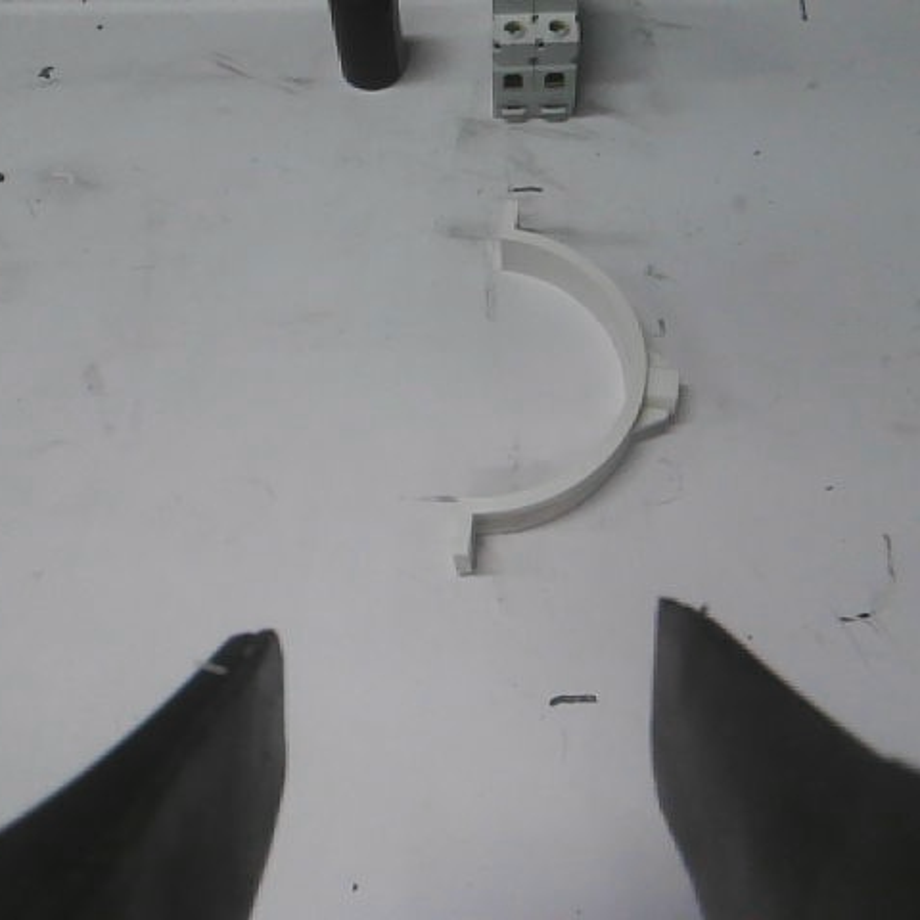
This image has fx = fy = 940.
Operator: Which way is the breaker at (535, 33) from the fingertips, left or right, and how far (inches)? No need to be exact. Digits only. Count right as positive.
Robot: 1
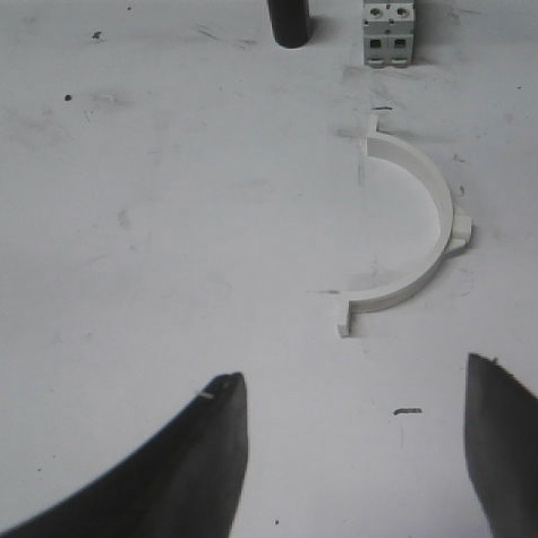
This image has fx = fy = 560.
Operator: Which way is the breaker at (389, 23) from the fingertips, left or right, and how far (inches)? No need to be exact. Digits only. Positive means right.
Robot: 1
